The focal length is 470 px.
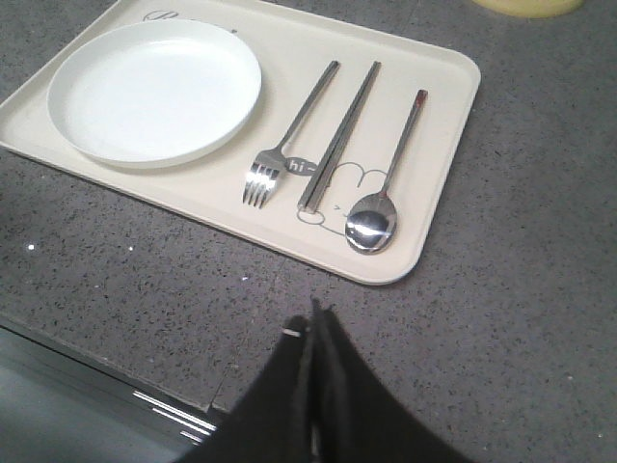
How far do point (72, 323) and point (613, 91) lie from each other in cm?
49.6

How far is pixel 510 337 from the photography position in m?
0.313

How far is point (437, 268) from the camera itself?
0.341m

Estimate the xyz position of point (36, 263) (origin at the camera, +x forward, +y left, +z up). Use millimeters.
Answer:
(343, 193, -31)

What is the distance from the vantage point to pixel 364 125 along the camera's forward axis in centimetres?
41.7

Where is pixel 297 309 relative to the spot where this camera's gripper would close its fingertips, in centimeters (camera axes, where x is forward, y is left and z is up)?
(20.8, 0.9, -2.9)

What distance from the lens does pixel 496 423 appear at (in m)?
0.284

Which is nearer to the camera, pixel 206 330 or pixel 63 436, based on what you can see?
pixel 206 330

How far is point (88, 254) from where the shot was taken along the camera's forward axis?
13.69 inches

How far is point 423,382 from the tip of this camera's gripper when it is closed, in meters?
0.206

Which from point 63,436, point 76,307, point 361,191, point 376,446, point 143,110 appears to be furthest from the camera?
point 63,436

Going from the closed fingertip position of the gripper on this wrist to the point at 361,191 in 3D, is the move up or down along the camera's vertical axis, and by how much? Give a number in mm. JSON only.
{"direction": "up", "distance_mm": 55}

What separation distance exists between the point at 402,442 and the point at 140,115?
407mm

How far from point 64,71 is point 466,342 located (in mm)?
405

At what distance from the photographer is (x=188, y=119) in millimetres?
416

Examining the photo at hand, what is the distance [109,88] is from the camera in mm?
439

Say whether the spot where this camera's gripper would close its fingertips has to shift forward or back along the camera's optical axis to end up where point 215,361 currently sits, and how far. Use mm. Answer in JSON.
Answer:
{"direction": "forward", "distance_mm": 187}

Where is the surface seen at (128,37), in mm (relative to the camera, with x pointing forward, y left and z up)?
(466, 172, 178)

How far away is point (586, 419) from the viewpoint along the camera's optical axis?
0.936 feet

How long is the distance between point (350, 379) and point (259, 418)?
18 millimetres

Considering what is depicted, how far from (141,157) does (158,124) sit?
3.9 cm

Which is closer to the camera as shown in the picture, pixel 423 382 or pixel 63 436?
pixel 423 382

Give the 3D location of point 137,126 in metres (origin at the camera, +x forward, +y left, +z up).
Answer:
(0.412, 0.145, 0.081)

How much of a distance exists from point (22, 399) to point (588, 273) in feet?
3.523

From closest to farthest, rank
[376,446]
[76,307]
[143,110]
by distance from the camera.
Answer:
[376,446], [76,307], [143,110]

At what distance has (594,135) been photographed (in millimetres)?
413
